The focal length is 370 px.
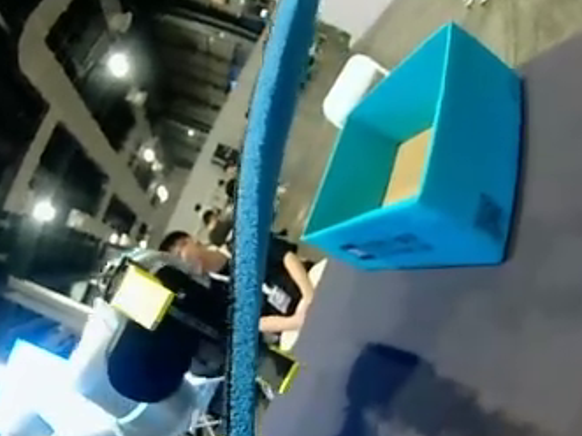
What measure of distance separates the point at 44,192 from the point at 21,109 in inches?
70.22

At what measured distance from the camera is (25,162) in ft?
17.949

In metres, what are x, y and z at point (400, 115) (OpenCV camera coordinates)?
(0.212, -0.207, 0.685)

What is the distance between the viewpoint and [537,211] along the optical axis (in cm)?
35.7

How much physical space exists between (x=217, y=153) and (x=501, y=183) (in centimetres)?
749.2

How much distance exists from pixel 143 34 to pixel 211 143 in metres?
3.135

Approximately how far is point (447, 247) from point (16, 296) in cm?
758.9

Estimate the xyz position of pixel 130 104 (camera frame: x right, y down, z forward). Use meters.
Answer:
(-3.477, -2.747, 7.634)

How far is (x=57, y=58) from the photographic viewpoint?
17.403 ft

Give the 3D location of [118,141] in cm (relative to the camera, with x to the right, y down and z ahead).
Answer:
(-374.9, -188.2, 759.8)

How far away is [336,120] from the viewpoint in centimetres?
196.6

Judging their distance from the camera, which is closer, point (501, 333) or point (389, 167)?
point (501, 333)

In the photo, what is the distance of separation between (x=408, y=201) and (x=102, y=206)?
810.3 cm

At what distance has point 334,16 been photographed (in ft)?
18.165

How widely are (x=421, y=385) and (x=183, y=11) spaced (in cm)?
853.9

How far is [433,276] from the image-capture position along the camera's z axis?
0.498 metres

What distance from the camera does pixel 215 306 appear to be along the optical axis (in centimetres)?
27.8

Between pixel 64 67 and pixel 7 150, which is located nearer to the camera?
pixel 7 150

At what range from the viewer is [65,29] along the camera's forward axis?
5.179 m

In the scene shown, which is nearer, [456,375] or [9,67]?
[456,375]

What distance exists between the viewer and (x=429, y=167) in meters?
0.360

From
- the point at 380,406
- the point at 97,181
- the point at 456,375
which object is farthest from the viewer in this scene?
the point at 97,181

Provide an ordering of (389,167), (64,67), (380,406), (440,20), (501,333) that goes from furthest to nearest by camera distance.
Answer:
(64,67) → (440,20) → (389,167) → (380,406) → (501,333)
